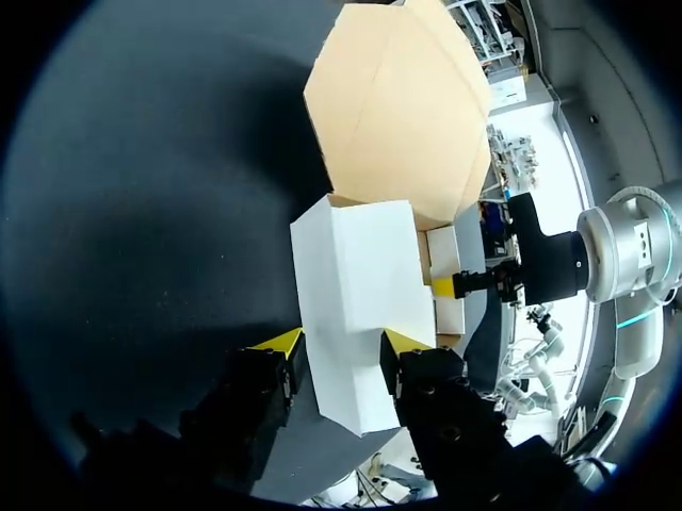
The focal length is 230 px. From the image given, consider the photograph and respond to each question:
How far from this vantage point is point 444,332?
25.1cm

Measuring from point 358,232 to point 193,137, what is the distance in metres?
0.110

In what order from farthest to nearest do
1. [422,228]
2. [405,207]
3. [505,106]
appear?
[505,106], [422,228], [405,207]

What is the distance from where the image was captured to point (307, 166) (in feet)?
0.507

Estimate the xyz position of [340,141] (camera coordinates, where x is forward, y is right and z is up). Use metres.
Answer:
(0.100, -0.001, 0.053)

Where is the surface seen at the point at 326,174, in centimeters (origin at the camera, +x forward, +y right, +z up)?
(16.7, -1.3, 5.8)

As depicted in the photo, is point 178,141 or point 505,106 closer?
point 178,141

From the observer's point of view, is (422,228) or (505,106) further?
(505,106)

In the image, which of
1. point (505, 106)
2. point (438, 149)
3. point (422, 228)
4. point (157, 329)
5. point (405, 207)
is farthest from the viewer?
point (505, 106)

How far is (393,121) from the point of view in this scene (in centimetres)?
11.5

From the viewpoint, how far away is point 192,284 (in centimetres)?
9.3

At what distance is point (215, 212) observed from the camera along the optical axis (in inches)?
4.18

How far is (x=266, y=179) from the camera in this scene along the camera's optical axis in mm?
131

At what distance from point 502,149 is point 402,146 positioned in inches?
194.81

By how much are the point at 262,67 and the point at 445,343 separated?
33.6 cm

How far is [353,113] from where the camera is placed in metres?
0.095

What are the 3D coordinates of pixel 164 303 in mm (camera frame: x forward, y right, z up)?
(81, -86, -26)

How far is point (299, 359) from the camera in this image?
0.332 ft

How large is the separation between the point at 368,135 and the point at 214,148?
0.290 ft

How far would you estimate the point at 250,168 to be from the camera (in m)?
0.123

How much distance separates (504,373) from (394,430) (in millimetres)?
1767

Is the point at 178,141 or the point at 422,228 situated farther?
the point at 422,228

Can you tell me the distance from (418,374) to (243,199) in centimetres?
12.2
